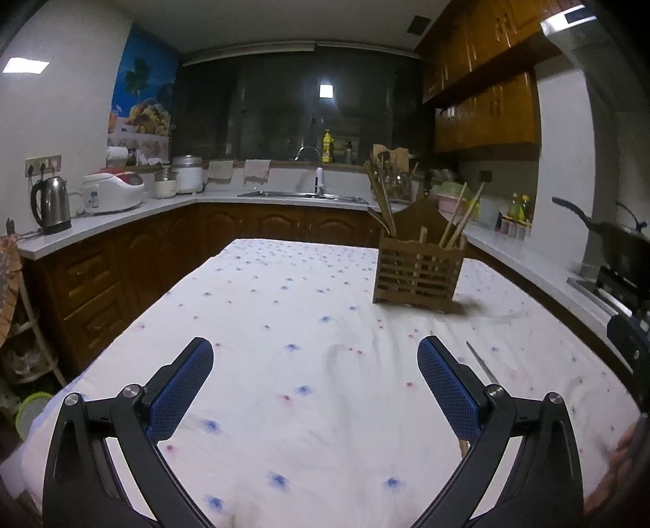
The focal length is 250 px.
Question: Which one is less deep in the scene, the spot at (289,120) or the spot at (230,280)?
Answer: the spot at (230,280)

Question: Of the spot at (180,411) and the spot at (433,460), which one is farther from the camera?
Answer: the spot at (433,460)

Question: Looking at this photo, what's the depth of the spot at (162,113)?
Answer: ~163.0 cm

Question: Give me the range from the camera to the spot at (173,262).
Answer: ~126.2 cm

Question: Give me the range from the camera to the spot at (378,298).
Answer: ~41.5 cm

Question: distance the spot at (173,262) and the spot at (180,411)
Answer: ~140.4 cm

